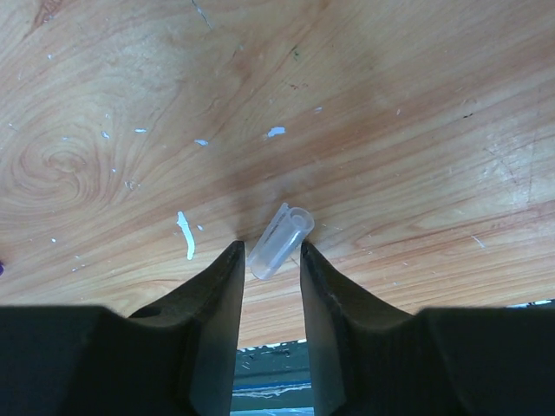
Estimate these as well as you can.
Tell me the distance from the viewpoint to the spot at x=210, y=142. (Unit: inches)
4.5 inches
From where this photo was taken, how far away is the spot at x=455, y=304, in inches?
6.5 inches
Estimate the distance that separates the spot at x=433, y=87 and the spot at x=18, y=234. (Unit: inches)
7.7 inches
What's the z-distance of the spot at x=538, y=25 from the camera, in inches?
3.1 inches
Tell which is farther away: the spot at x=433, y=87 or the spot at x=18, y=234.
the spot at x=18, y=234
What's the camera depth reading for the spot at x=171, y=181, in inches?
5.1 inches
Camera distance of the spot at x=136, y=275, in inches?
7.2 inches
Measure the straight-line distance from the spot at x=538, y=25 to the spot at x=136, y=275. (Unit: inches)
7.5 inches
